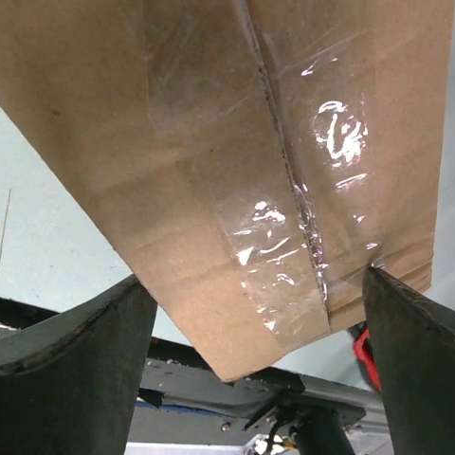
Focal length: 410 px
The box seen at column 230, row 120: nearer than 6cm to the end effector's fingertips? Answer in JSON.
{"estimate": false}
